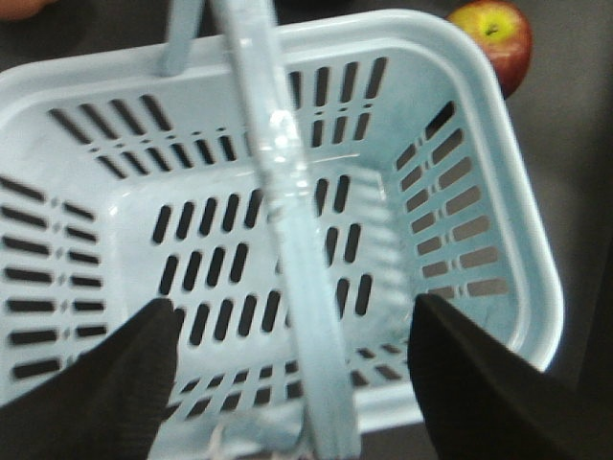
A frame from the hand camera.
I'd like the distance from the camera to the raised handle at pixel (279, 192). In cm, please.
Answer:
Somewhere near 13.0 cm.
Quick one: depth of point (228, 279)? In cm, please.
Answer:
About 36.2 cm.
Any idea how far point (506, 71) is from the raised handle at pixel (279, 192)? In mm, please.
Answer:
approx 271 mm
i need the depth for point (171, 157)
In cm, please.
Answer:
Close to 32.3 cm.
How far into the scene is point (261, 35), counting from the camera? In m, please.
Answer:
Its depth is about 0.136 m.
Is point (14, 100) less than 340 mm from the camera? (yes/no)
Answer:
yes
